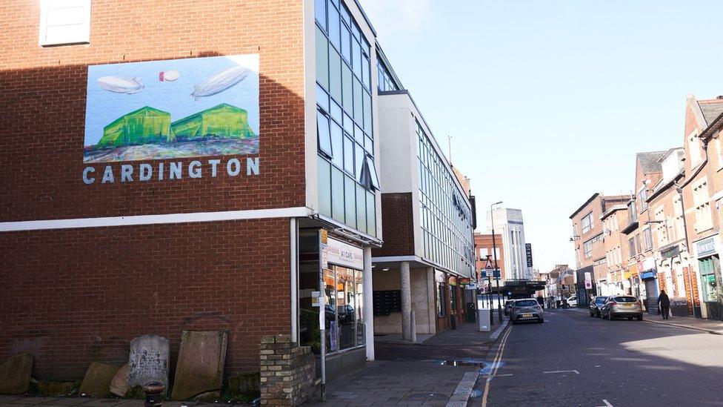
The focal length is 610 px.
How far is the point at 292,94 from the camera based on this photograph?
12.8 metres

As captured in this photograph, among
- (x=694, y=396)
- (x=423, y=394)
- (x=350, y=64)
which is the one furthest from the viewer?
(x=350, y=64)

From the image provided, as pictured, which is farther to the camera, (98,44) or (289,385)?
(98,44)

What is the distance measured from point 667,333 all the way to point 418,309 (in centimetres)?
1133

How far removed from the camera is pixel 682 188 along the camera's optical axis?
38.2 metres

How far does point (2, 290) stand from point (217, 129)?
5.67 meters

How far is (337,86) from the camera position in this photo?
1588cm

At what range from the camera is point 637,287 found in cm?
5441

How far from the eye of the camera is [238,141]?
1281 centimetres

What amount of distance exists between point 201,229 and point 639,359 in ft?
36.1

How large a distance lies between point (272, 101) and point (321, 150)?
161cm

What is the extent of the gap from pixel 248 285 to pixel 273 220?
1394mm

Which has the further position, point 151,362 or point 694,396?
point 151,362

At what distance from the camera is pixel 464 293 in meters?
48.7

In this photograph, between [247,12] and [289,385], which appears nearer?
[289,385]

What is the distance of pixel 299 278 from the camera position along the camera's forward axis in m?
14.0

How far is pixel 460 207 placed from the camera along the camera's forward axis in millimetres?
48031

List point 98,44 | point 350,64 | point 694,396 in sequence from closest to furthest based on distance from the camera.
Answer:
point 694,396 → point 98,44 → point 350,64

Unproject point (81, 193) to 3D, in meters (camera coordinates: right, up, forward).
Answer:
(-5.98, 0.21, 13.00)

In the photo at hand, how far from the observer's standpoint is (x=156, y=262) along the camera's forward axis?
41.1ft

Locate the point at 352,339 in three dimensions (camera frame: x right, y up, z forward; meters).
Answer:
(-0.26, -3.76, 16.78)

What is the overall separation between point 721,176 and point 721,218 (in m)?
2.21

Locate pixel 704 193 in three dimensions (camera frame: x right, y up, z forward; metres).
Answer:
(19.19, 0.54, 34.03)
